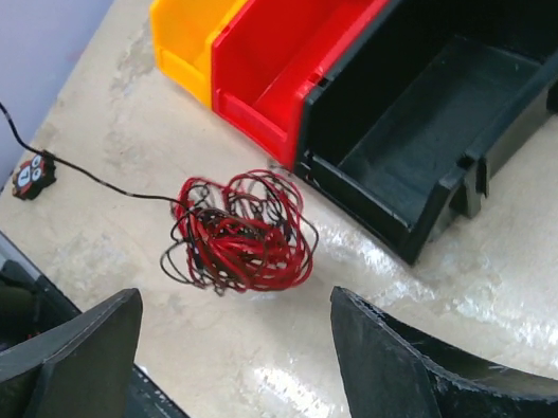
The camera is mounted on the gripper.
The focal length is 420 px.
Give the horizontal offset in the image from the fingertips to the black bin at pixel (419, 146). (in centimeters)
right 14.0 centimeters
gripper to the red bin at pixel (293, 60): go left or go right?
right
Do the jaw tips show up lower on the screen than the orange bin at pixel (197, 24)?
yes
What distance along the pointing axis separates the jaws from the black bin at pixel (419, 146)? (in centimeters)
17.9 centimeters
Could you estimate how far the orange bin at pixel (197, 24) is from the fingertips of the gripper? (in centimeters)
40.4 centimeters
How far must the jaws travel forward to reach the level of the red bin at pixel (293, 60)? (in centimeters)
31.6 centimeters
